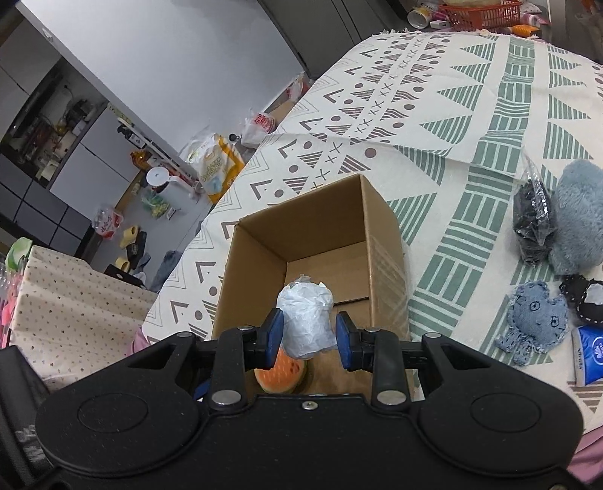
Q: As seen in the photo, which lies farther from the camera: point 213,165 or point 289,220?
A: Point 213,165, by depth.
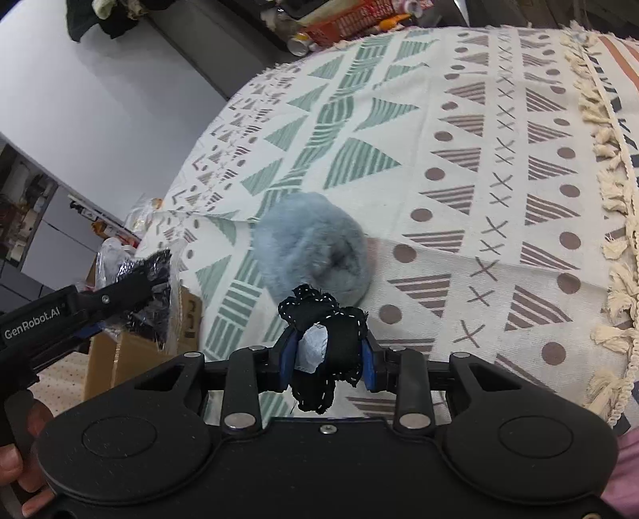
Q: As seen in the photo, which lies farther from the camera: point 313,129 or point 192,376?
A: Point 313,129, by depth.
